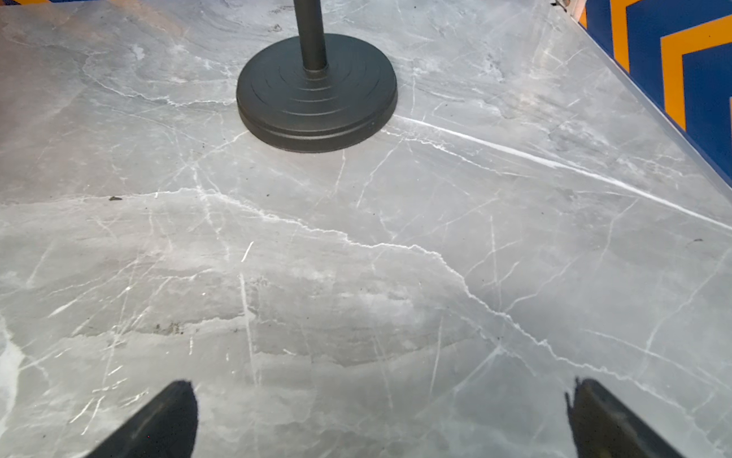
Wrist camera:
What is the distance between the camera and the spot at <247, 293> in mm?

Approximately 193mm.

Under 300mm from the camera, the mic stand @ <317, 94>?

Yes.

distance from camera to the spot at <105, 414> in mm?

Approximately 168mm.

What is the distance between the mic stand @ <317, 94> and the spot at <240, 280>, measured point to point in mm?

Approximately 121mm.

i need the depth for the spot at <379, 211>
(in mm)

Approximately 218mm.

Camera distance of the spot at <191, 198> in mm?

Approximately 226mm.

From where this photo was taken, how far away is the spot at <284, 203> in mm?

Approximately 222mm.

